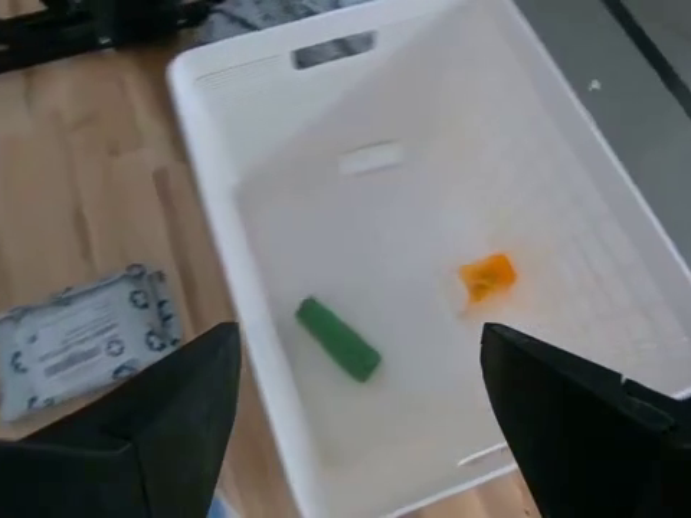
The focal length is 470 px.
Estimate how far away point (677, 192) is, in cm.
159.1
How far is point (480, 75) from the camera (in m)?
0.461
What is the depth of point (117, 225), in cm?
55.7
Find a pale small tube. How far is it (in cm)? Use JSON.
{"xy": [369, 160], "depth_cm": 57.3}
